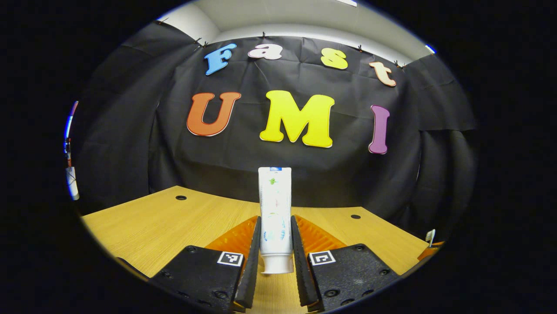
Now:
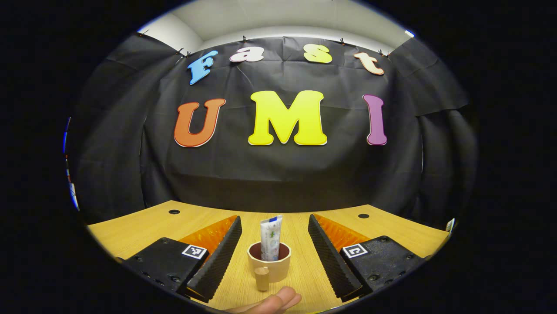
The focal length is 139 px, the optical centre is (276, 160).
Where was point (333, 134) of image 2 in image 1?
[338, 139]
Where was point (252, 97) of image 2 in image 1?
[267, 95]
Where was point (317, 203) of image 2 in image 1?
[315, 200]
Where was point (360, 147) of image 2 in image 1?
[361, 154]
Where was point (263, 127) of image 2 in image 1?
[275, 125]
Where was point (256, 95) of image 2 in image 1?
[271, 93]
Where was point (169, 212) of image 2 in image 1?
[176, 197]
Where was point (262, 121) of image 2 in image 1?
[274, 119]
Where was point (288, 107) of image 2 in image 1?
[300, 109]
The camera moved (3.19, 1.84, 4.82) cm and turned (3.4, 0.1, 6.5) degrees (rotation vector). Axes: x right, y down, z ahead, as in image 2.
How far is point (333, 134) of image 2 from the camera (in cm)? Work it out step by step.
Match in image 1: (338, 139)
Lens distortion: small
Corrected for the turn = (338, 139) rotated by (-3.4, -0.1, -6.5) degrees = (335, 141)
Disparity in y = 141 − 134 = 7 px, too small to triangulate
Depth by eye ≈ 56.4 cm
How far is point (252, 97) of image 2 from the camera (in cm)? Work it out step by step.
Match in image 1: (267, 95)
Lens distortion: too large to triangulate
Depth by eye ≈ 58.6 cm
